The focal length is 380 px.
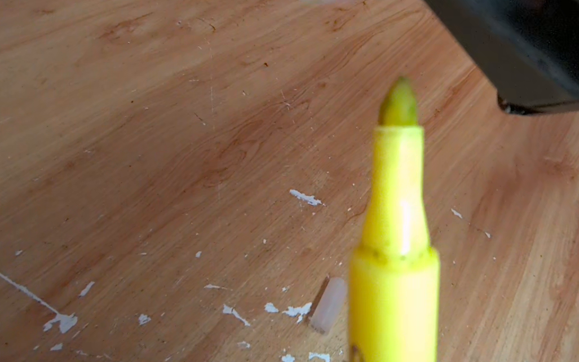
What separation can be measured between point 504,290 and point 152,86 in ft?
1.19

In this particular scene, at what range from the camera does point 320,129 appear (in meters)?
0.38

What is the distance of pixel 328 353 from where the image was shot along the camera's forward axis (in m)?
0.27

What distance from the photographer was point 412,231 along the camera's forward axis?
0.193 ft

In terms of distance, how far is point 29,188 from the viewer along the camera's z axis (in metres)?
0.33

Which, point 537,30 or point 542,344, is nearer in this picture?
point 537,30

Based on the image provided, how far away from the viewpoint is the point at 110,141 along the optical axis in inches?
14.15

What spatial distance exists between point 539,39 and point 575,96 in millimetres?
18

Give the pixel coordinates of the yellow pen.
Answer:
(392,315)

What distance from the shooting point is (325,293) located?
28.5cm

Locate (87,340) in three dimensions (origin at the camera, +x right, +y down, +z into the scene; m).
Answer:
(-0.119, 0.092, 0.275)

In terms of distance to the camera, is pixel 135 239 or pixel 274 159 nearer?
pixel 135 239

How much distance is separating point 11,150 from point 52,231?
8.1cm

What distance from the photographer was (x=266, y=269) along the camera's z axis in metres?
0.30

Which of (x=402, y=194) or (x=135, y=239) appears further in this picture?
(x=135, y=239)

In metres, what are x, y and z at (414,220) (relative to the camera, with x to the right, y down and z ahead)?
(0.021, 0.006, 0.059)

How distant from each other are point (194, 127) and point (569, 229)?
36.7 cm

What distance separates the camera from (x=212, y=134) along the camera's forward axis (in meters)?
0.37
